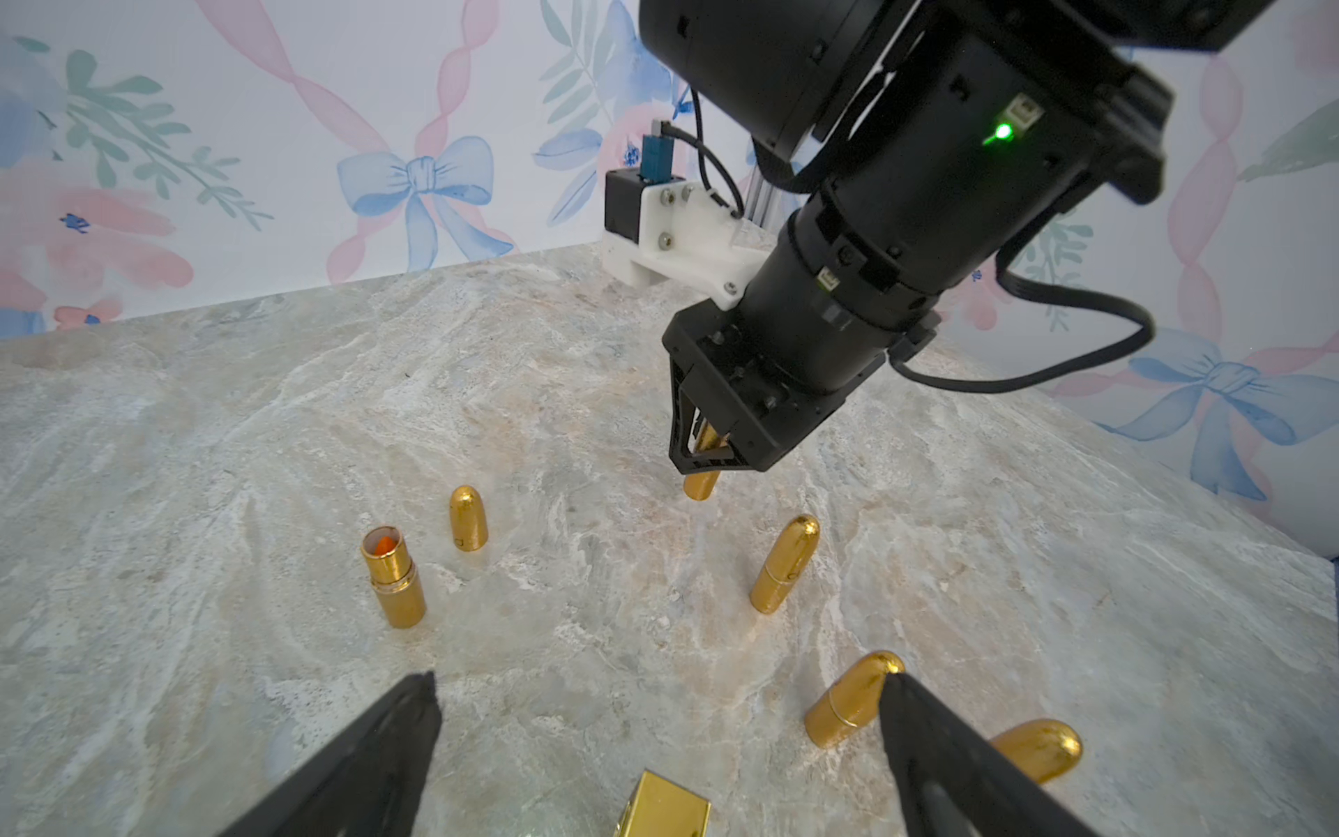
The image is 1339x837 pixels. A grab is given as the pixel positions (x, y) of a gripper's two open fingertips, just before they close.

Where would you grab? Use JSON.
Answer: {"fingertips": [[443, 542], [496, 520]]}

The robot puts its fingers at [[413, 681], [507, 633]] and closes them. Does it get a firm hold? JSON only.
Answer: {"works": false, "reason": "misses"}

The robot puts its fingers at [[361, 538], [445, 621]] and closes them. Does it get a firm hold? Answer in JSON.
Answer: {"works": true}

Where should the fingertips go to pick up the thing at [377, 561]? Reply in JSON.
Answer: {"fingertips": [[349, 605], [440, 562]]}

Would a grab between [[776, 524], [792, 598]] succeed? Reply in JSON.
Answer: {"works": true}

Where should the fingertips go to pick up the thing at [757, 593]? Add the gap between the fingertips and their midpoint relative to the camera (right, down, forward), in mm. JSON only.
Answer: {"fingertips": [[755, 537], [819, 584]], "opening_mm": 40, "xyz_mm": [69, 70, 257]}

